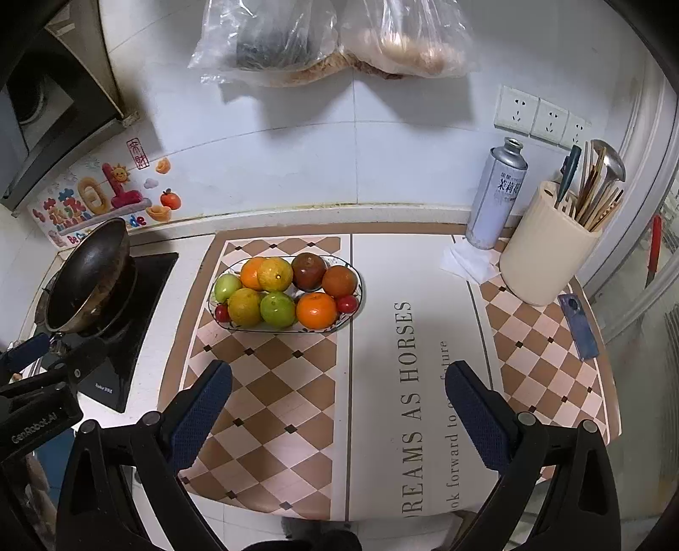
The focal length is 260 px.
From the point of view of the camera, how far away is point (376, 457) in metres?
0.304

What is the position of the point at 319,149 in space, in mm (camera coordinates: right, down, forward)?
(-34, -259, 443)

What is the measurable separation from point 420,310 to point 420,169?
0.278 m

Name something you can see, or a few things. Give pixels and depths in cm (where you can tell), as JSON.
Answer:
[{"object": "spray can", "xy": [496, 195], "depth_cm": 40.4}, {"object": "phone", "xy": [578, 326]}, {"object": "oval patterned plate", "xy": [361, 284], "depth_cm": 44.3}]

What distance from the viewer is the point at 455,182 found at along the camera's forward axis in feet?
1.588

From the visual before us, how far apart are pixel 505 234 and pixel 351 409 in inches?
20.71

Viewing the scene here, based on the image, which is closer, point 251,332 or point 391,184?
point 251,332

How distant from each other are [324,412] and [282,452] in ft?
0.288

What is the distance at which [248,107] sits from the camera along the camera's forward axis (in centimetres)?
36.2

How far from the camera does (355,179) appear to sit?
50.0cm

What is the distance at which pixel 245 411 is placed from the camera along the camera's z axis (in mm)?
352

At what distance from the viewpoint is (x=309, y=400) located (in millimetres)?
360

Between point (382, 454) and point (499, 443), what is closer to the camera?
point (499, 443)

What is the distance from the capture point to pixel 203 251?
0.564 m

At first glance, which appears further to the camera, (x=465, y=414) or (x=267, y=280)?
(x=267, y=280)

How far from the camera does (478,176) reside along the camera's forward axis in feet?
1.518

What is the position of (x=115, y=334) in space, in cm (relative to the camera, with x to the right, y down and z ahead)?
(-50.1, 10.4, 42.5)

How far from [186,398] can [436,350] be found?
1.264 ft
